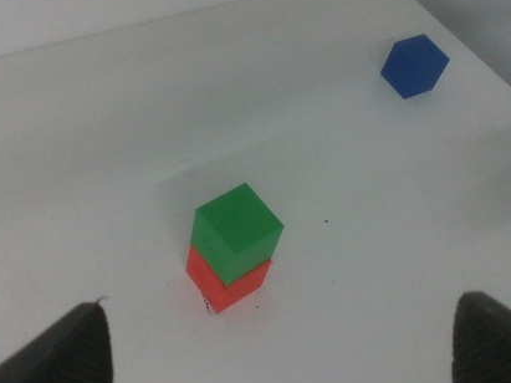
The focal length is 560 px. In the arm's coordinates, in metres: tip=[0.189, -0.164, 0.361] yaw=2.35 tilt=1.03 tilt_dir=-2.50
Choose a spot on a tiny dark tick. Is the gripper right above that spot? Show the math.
Tiny dark tick: pixel (207, 306)
Going straight down, the gripper lands: below the picture
Offset right in the picture ≈ 0.015 m
Offset up in the picture ≈ 0.170 m
Picture right, in the arm's axes = (cos(yaw), sin(yaw)) = (cos(2.35), sin(2.35)) = (-0.703, 0.711)
Picture up, in the arm's axes = (-sin(yaw), cos(yaw)) = (-0.711, -0.703)
Move = offset right × picture right + offset up × picture up = 0.015 × (-0.703, 0.711) + 0.170 × (-0.711, -0.703) = (-0.131, -0.109) m
Goal = tip + move = (0.189, -0.164) + (-0.131, -0.109) = (0.058, -0.273) m
Distance to move = √((-0.131)² + (-0.109)²) = 0.170 m
Lined up (within 0.02 m)? 0.170 ≥ 0.02, so no
